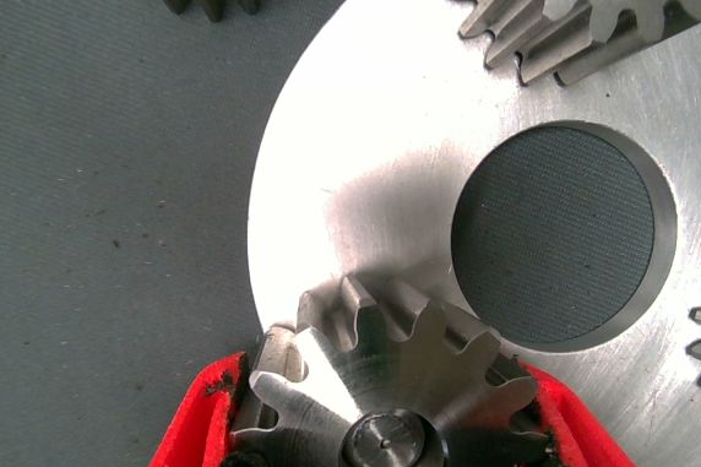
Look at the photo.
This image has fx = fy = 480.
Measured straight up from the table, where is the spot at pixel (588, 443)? 4.3 cm
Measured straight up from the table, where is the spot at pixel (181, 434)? 4.2 cm
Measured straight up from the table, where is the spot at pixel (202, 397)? 3.4 cm
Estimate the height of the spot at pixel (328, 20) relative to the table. 0.0 cm
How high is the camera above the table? 11.2 cm
